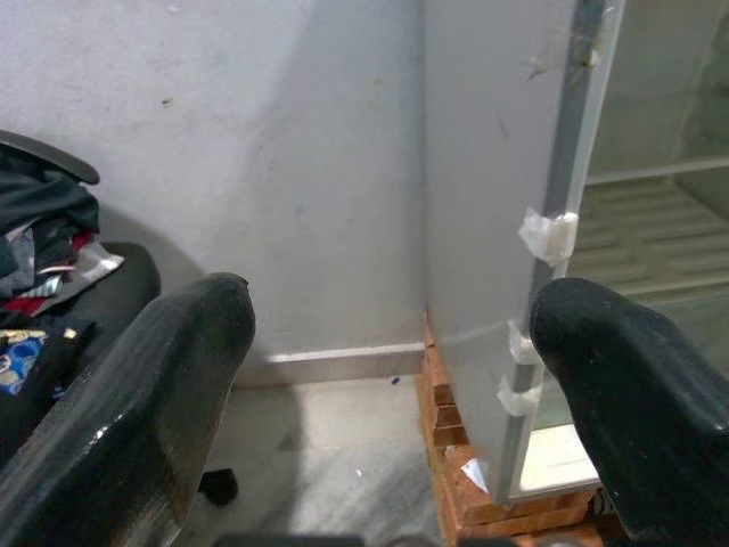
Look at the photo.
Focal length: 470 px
The surface at (525, 385) is at a depth of 46.3 cm.
The distance from the camera to the surface at (177, 310) is 7.4 cm.
In this photo, of the surface at (472, 489) and the surface at (368, 329), the one closer to the camera is the surface at (472, 489).
